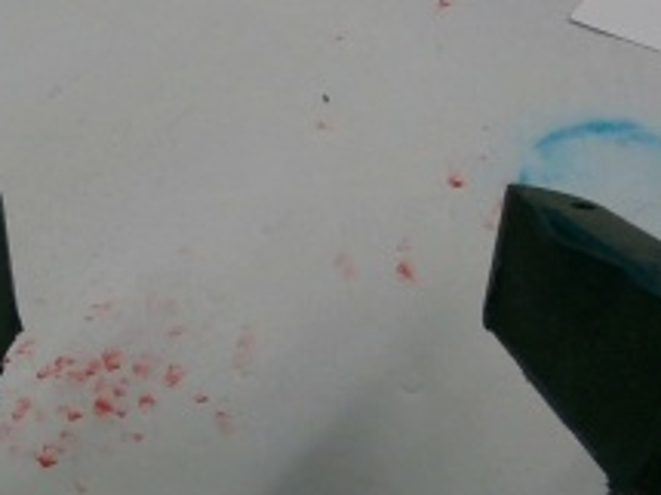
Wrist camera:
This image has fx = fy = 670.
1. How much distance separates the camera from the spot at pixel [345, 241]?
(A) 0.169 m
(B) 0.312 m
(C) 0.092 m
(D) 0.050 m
(A)
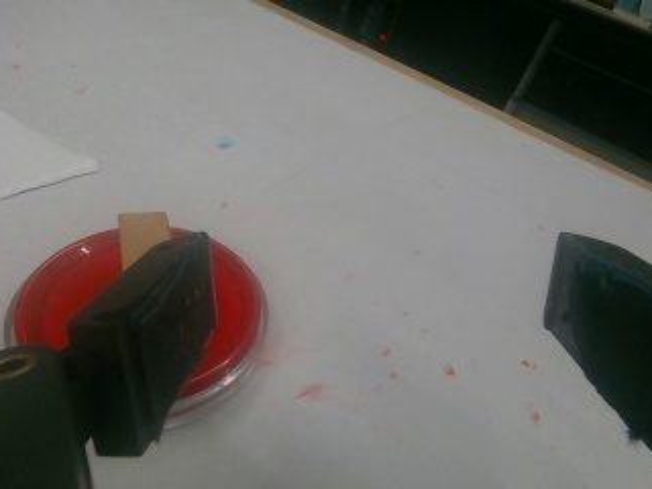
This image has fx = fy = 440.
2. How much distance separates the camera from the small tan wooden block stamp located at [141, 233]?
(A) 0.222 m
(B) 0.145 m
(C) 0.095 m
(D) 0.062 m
(B)
